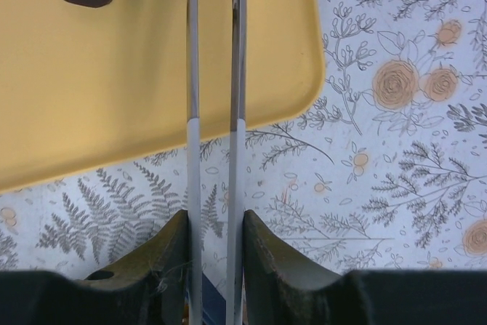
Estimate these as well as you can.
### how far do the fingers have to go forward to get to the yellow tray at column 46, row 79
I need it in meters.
Looks like 0.119 m.

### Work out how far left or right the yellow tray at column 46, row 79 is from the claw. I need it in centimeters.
Roughly 12.4 cm to the left.

